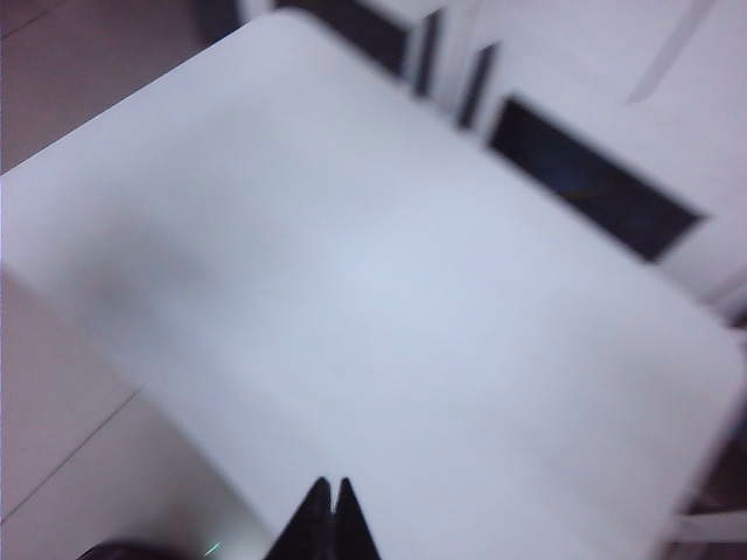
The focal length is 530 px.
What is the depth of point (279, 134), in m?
0.629
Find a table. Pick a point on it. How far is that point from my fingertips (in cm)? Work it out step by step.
Where the fingertips would meet: pixel (330, 484), depth ~ 9.6 cm
Table: pixel (374, 303), depth ~ 54.1 cm
Ahead = object depth - fingertip depth = 54.1 - 9.6 = 44.5 cm
Right of the fingertips ~ 0.3 cm
Down from the fingertips ~ -1.1 cm
Distance = sqrt(ahead**2 + right**2 + down**2) = sqrt(44.5**2 + 0.3**2 + (-1.1)**2) = 44.5 cm
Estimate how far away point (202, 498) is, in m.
1.154
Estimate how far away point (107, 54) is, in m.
1.766
